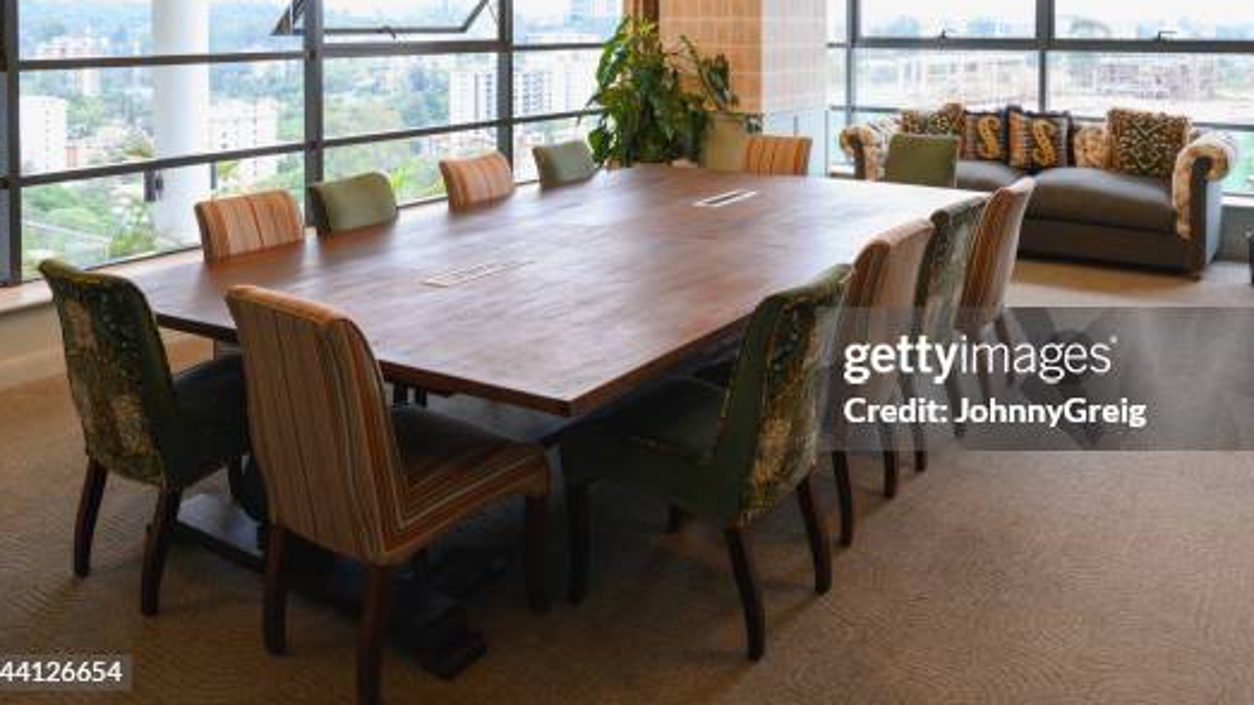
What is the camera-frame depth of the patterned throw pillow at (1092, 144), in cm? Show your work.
Edges: (1089, 122), (1089, 168)
Actual size across the line of sight: about 28.0 cm
Apparent size = 168 - 122 = 46 px
Focal length: about 1210 px
Distance = focal length * actual size / apparent size = 1210 * 28.0 / 46 = 736.5 cm
